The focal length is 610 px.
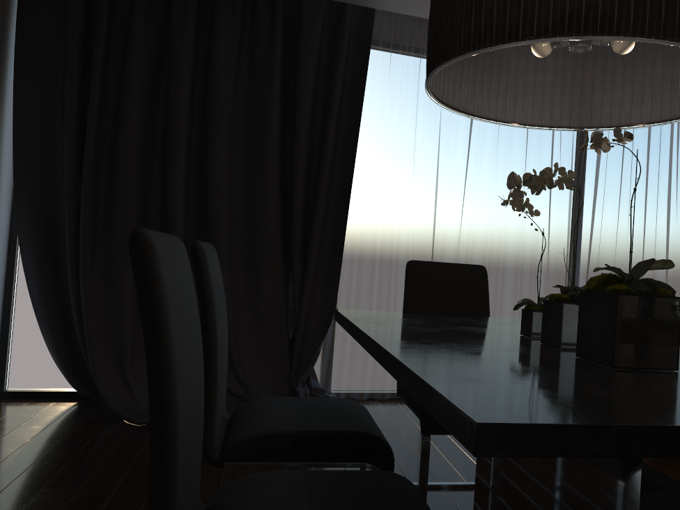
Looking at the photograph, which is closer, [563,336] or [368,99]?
[563,336]

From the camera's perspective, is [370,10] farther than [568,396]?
Yes

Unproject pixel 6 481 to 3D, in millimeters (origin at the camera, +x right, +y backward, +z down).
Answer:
(-1280, -2523, 873)

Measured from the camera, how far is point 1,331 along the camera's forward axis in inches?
150

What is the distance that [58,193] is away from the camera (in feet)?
12.3

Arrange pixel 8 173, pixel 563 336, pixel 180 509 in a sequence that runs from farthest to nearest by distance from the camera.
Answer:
1. pixel 8 173
2. pixel 563 336
3. pixel 180 509

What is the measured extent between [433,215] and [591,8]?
3.15 meters

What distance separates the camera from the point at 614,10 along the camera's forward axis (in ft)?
3.78

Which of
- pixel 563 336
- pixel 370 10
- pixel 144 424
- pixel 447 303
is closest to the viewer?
pixel 563 336

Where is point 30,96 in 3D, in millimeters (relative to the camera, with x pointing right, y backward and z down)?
(-1750, -3678, -903)

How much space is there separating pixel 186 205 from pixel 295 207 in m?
0.65

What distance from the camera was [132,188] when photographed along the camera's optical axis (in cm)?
364

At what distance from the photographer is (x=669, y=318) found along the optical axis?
118 cm

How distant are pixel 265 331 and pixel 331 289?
0.50m

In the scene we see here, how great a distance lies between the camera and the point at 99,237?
367 centimetres

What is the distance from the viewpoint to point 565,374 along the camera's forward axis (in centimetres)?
107

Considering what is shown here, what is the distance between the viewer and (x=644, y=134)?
4.64 m

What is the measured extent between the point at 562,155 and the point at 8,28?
3.67 meters

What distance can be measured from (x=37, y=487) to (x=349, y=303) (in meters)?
2.16

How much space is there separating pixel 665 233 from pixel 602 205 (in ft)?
2.03

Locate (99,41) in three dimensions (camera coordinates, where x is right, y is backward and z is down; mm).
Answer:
(-1362, -3641, -1218)

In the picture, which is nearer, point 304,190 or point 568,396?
point 568,396

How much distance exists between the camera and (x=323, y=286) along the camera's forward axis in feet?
13.2
